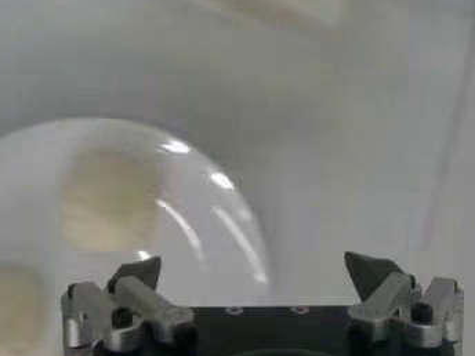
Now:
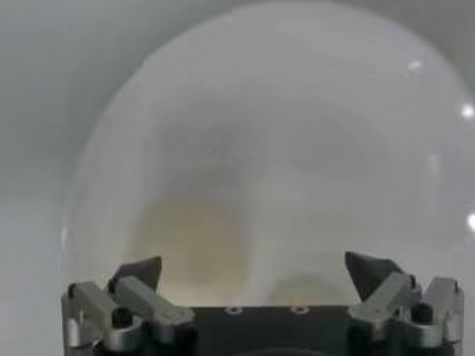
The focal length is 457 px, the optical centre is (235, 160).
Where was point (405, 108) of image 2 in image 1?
[178, 202]
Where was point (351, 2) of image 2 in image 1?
[143, 116]
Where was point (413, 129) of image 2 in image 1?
[184, 219]
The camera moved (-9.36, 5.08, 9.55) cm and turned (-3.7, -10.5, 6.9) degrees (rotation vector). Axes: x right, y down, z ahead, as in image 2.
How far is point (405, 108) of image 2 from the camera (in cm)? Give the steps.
Same point in image 1: (178, 202)
Lens distortion: small
Without the rotation = (178, 202) rotated by (3.7, 10.5, -6.9) degrees = (266, 174)
Shift in x = 266 − 405 = -139 px
Pixels from centre = 266 − 235 = 31 px
Depth = (focal length × move right − pixels from centre × move ahead) ÷ shift = (457 × (-9.36) − 31 × 9.55) ÷ (-139) = (-4277.52 − 296.05) ÷ (-139) = -4573.57 ÷ (-139) = 32.9 cm
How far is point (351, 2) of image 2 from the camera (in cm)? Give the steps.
Same point in image 1: (143, 116)
Lens distortion: small
Without the rotation = (143, 116) rotated by (3.7, 10.5, -6.9) degrees = (221, 93)
Shift in x = 221 − 351 = -130 px
Pixels from centre = 221 − 235 = -14 px
Depth = (focal length × move right − pixels from centre × move ahead) ÷ shift = (457 × (-9.36) − (-14) × 9.55) ÷ (-130) = (-4277.52 − (-133.7)) ÷ (-130) = -4143.82 ÷ (-130) = 31.9 cm
